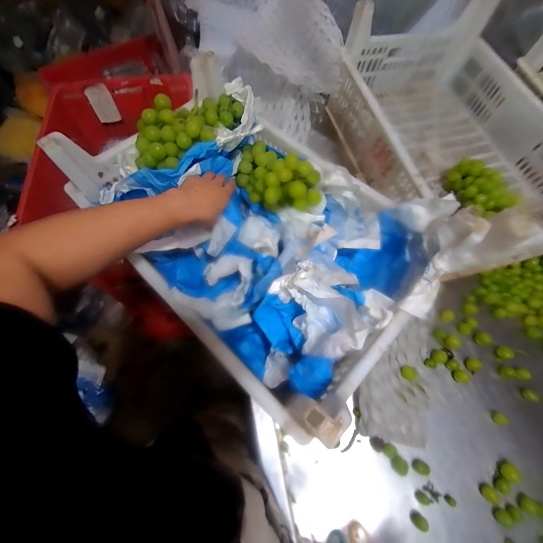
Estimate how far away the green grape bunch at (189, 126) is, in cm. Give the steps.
Edge pixels: (137, 122), (239, 122)
Real size ≈ 19.4 cm
Apparent size = 239 - 137 = 102 px
Focal length ≈ 260 px
Depth = focal length · real size / apparent size = 260 · 19.4 / 102 = 49.5 cm
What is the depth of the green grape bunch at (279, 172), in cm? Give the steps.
Edge pixels: (236, 175), (320, 176)
Real size ≈ 16.5 cm
Apparent size = √((320 - 236)² + (176 - 175)²) = 84 px
Depth = focal length · real size / apparent size = 260 · 16.5 / 84 = 51.1 cm
